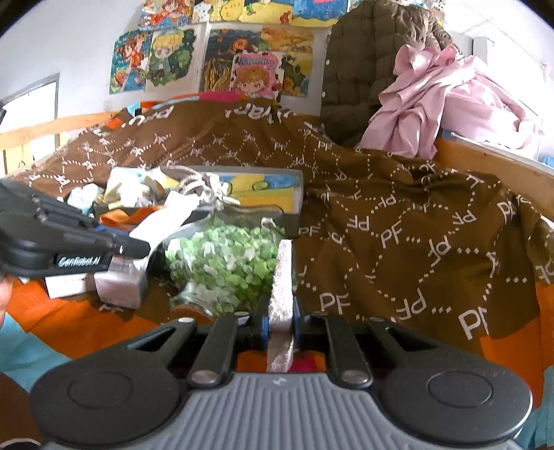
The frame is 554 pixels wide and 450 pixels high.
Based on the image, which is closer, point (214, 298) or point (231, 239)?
point (214, 298)

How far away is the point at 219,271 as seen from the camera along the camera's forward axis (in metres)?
0.22

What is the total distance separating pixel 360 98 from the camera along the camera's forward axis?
0.73 m

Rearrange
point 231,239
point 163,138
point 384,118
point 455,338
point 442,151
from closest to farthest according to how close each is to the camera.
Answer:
point 455,338
point 231,239
point 442,151
point 384,118
point 163,138

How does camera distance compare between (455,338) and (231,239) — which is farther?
(231,239)

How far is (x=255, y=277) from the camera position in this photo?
0.23m

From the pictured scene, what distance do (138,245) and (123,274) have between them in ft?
0.16

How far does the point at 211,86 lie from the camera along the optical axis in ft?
3.49

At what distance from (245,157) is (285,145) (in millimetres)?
111

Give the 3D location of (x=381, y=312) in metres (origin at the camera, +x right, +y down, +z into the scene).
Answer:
(0.077, 0.055, 0.179)

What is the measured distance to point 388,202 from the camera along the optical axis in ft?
1.20

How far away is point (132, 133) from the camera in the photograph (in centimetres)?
65.9

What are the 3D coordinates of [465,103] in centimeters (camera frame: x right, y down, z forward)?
(39.6, -29.3, 38.3)

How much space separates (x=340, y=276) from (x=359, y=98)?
2.389 feet

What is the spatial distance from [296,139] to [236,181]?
20.4 cm

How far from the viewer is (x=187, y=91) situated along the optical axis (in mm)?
1067

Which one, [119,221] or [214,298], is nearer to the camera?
[214,298]

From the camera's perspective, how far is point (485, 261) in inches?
6.41

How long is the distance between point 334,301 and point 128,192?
0.35 meters

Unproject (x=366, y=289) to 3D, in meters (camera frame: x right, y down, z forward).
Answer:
(0.077, 0.044, 0.217)

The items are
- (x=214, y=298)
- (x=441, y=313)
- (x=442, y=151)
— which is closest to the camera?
(x=441, y=313)

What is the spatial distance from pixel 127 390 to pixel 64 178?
59.8 cm

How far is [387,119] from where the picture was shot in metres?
0.49
